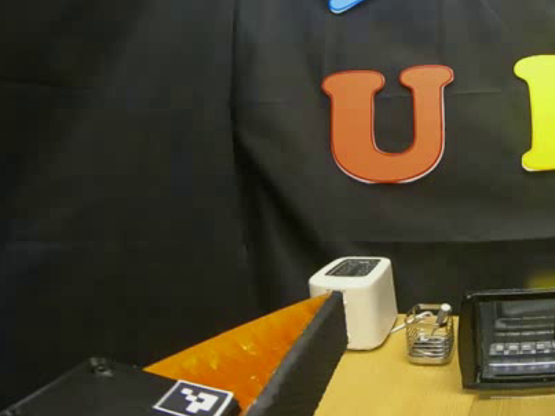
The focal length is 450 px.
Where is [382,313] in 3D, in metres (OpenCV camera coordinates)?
(0.161, 0.205, 0.718)

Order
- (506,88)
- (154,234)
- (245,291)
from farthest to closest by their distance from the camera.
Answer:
(245,291) → (154,234) → (506,88)

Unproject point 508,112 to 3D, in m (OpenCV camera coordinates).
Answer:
(0.473, -0.217, 0.794)

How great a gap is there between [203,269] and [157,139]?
335mm

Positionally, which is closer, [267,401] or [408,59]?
[267,401]

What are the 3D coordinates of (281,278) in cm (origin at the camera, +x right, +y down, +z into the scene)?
(0.1, 20.4, 112.6)

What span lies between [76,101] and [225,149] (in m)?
0.39

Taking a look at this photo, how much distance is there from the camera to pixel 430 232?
2.950 feet

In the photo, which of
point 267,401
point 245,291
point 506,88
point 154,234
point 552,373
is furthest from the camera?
point 245,291

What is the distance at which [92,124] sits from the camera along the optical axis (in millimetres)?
811

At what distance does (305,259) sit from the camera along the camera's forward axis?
3.569ft

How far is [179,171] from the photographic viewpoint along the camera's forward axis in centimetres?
96.2

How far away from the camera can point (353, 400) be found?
22.47 inches

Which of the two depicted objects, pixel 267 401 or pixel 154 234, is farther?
pixel 154 234

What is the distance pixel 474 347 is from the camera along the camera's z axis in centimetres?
50.7

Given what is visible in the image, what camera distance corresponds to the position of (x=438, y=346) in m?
0.62

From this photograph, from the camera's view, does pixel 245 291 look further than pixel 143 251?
Yes

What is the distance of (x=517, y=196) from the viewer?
0.80 meters

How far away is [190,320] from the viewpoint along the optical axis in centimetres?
99.2

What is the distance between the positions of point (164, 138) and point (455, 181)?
0.63 meters

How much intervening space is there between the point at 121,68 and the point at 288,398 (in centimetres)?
87.3

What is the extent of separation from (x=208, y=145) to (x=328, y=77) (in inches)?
13.14

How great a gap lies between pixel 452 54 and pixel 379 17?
206mm
